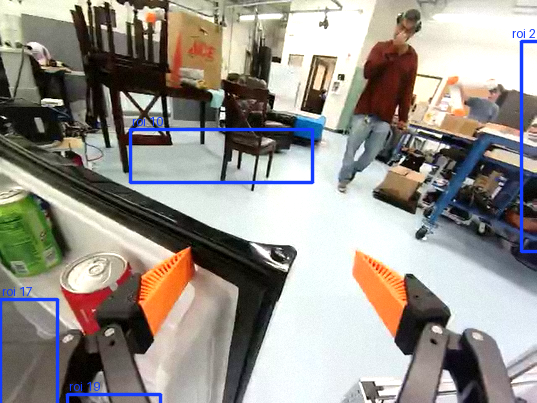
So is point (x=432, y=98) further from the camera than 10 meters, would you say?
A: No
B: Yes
A
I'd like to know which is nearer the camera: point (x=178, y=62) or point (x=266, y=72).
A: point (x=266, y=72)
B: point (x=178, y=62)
B
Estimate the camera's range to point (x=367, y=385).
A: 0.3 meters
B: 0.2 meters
A
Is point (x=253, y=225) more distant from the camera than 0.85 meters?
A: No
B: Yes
B
